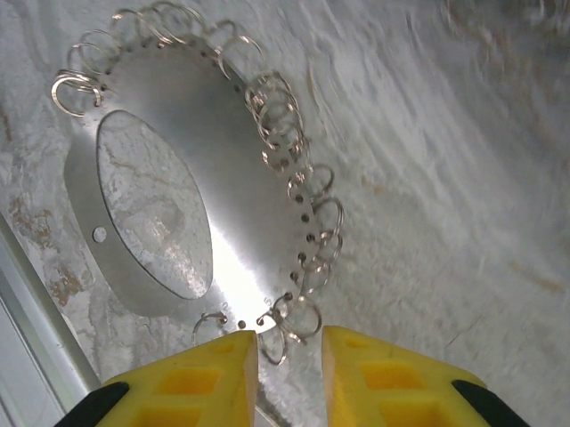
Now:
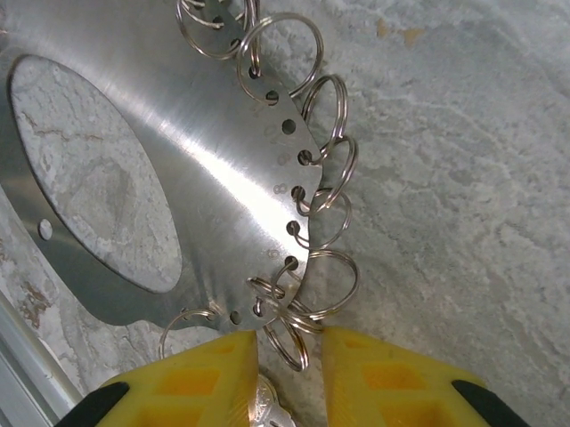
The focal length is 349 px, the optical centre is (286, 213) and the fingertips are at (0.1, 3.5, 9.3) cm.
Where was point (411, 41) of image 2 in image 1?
[377, 192]
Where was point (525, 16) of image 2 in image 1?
[430, 201]
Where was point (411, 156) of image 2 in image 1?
[365, 252]
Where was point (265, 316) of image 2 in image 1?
[264, 325]
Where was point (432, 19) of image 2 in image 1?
[389, 185]
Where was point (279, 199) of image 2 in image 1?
[289, 257]
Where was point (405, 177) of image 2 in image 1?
[360, 263]
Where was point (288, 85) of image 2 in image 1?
[309, 194]
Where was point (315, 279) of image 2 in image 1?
[299, 309]
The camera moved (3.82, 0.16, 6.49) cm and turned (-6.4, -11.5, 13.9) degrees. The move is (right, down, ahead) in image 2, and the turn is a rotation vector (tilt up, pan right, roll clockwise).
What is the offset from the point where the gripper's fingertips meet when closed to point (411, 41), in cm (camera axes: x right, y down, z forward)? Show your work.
Same point in image 1: (377, 192)
Lens distortion: small
Corrected for the turn = (377, 192) rotated by (6.4, 11.5, -13.9) degrees = (445, 117)
Disparity in y = 117 − 41 = 76 px
Pixels from centre = 117 − 213 = -96 px
Depth = (focal length × move down − pixels from centre × move ahead) / disparity = (349 × 0.16 − (-96) × 6.49) / 76 = (55.84 − (-623.04)) / 76 = 678.88 / 76 = 8.9 cm
Right of the camera = (x − centre x) × depth / focal length = (411 − 286) × 8.9 / 349 = 3.2 cm
Down from the camera = (y − centre y) × depth / focal length = (41 − 213) × 8.9 / 349 = -4.4 cm
From the fingertips = (right, down, depth) − fingertips = (3.2, -4.4, 8.9) − (0.1, 3.5, 9.3) = (3.1, -7.9, -0.4) cm
Is that point where the fingertips would close? no
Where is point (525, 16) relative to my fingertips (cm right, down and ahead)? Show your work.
Same point in image 1: (430, 201)
Lens distortion: small
Corrected for the turn = (430, 201) rotated by (6.4, 11.5, -13.9) degrees = (510, 110)
Disparity in y = 110 − 16 = 94 px
Pixels from centre = 110 − 213 = -103 px
Depth = (focal length × move down − pixels from centre × move ahead) / disparity = (349 × 0.16 − (-103) × 6.49) / 94 = (55.84 − (-668.47)) / 94 = 724.31 / 94 = 7.7 cm
Right of the camera = (x − centre x) × depth / focal length = (525 − 286) × 7.7 / 349 = 5.3 cm
Down from the camera = (y − centre y) × depth / focal length = (16 − 213) × 7.7 / 349 = -4.3 cm
From the fingertips = (right, down, depth) − fingertips = (5.3, -4.3, 7.7) − (0.1, 3.5, 9.3) = (5.2, -7.8, -1.6) cm
Is that point where the fingertips would close? no
